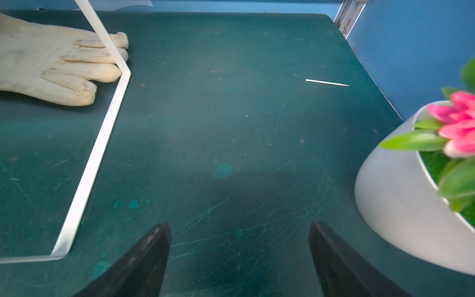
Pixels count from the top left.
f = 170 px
[request] Should I tell a person facing the camera to turn to their left from the thin white stick at column 320, row 82 to find the pale glove at column 52, row 58?
[A] yes
[B] no
[reply] B
[request] If this picture were projected onto a translucent screen, which side would the thin white stick at column 320, row 82 be on for someone watching from behind it: left or right?
[A] left
[B] right
[reply] A
